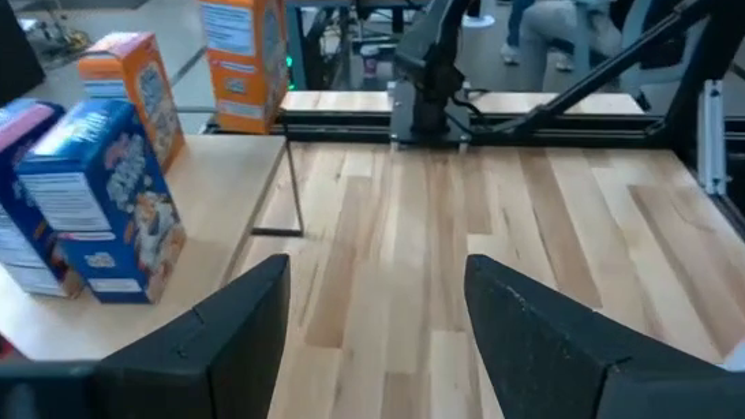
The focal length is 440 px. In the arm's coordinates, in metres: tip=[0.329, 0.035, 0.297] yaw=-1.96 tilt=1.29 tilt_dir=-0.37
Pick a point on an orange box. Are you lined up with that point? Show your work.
Orange box: pixel (242, 10)
Going straight down, the gripper lands: below the image
Offset right in the image ≈ -0.079 m
Offset up in the image ≈ 0.242 m
Image right, in the arm's axes = (cos(yaw), sin(yaw)) = (cos(-1.96), sin(-1.96)) = (-0.379, -0.925)
Image up, in the arm's axes = (-sin(yaw), cos(yaw)) = (0.925, -0.379)
Move = offset right × image right + offset up × image up = -0.079 × (-0.379, -0.925) + 0.242 × (0.925, -0.379) = (0.254, -0.019) m
Goal = tip + move = (0.329, 0.035) + (0.254, -0.019) = (0.583, 0.016) m
Length of the move = √(0.254² + (-0.019)²) = 0.255 m
Lined up (within 0.02 m)? 0.255 ≥ 0.02, so no
